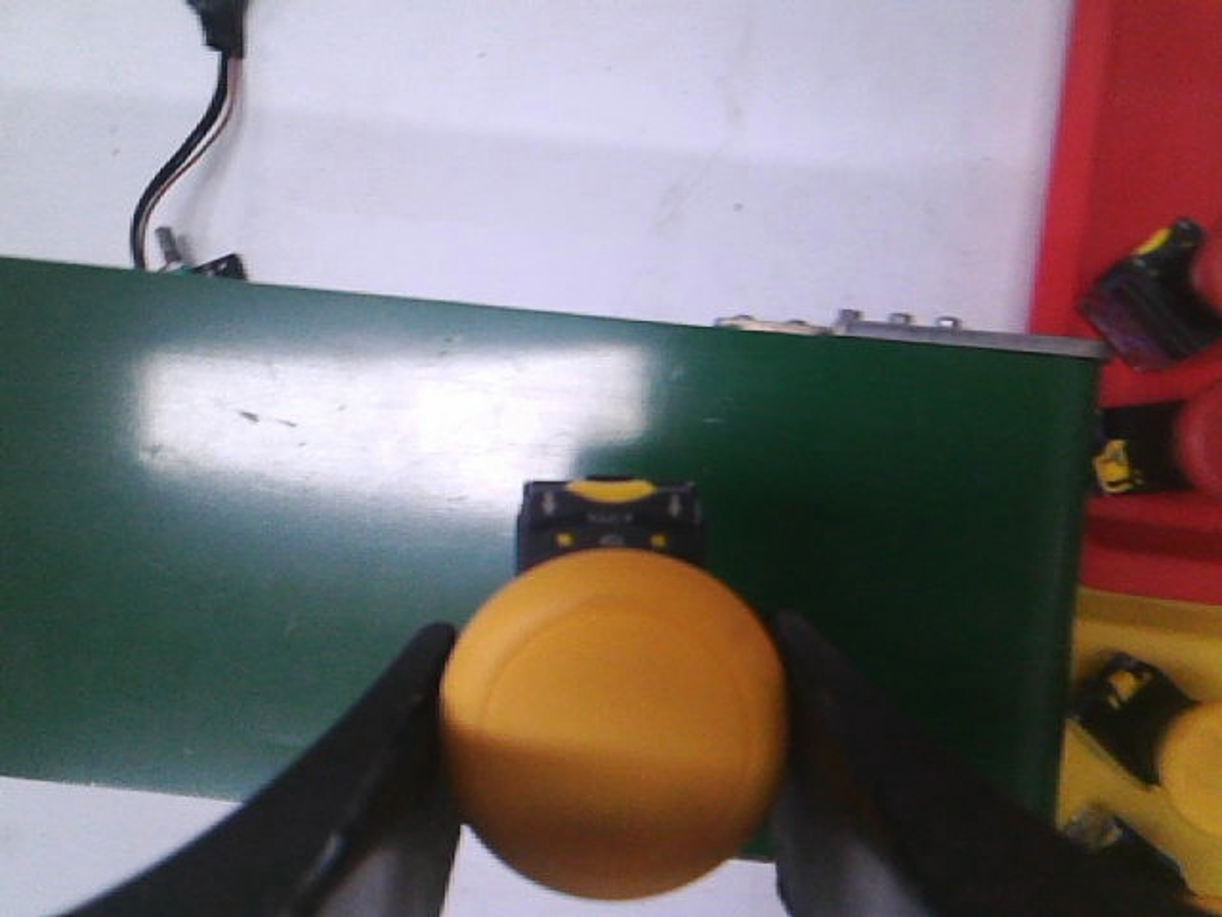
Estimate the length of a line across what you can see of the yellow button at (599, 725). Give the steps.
True size ≈ 3.5 cm
Endpoints: (443, 737), (785, 712)
Apparent size = √((785 - 443)² + (737 - 712)²) = 343 px
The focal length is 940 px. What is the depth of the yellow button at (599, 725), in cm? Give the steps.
Depth = focal length × true size / apparent size = 940 × 3.5 / 343 = 9.6 cm
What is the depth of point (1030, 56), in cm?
33.9
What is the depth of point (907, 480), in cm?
26.5
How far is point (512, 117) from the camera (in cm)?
34.5
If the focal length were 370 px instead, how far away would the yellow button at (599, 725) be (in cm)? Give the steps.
Depth = focal length × true size / apparent size = 370 × 3.5 / 343 = 3.8 cm
